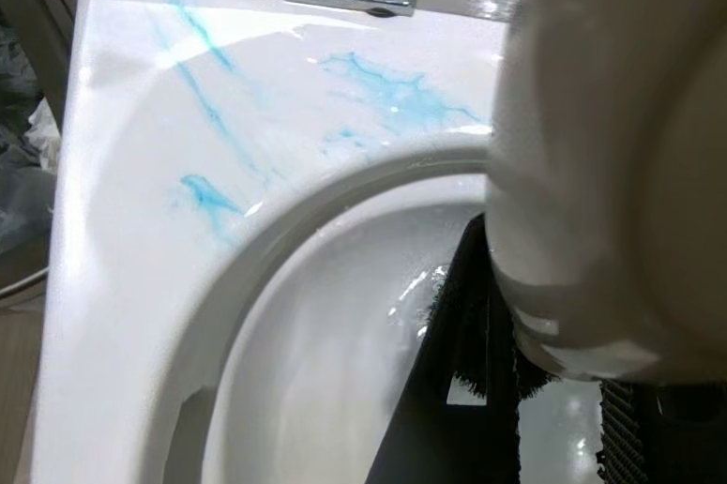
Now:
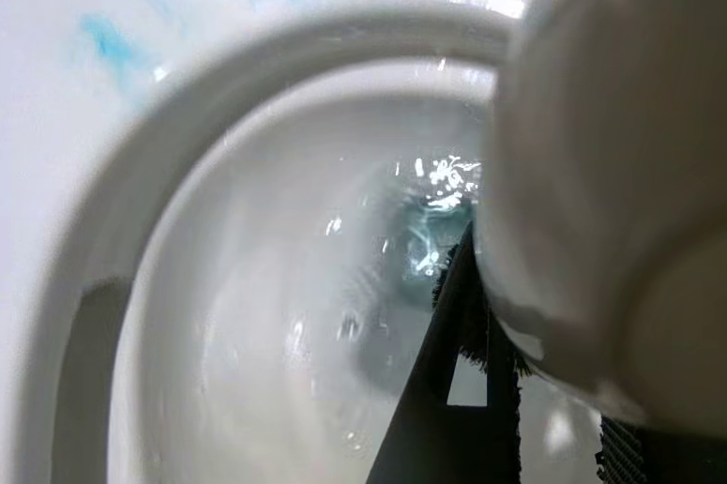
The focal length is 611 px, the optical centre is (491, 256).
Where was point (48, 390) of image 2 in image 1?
out of view
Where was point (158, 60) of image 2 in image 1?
[247, 205]
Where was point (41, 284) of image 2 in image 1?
[151, 403]
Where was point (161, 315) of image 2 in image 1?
[241, 415]
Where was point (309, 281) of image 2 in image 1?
[367, 371]
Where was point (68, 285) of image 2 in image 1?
[170, 400]
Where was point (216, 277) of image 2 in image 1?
[286, 375]
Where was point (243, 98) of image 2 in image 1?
[312, 224]
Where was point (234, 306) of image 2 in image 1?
[303, 399]
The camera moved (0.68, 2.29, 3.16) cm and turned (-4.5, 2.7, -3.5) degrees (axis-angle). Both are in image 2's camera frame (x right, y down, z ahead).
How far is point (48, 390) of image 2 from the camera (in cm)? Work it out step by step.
In image 1: out of view, so can't triangulate
Depth ≈ 24.3 cm
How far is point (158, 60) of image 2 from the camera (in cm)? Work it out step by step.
In image 1: (247, 205)
Lens distortion: small
Without the rotation = (247, 205) rotated by (4.5, -2.7, 3.5) degrees = (215, 138)
Shift in y = 138 − 60 = 78 px
Pixels from centre = 138 − 256 = -118 px
Depth = (focal length × move down − pixels from centre × move ahead) / shift = (611 × 2.29 − (-118) × 3.16) / 78 = (1399.19 − (-372.88)) / 78 = 1772.07 / 78 = 22.7 cm
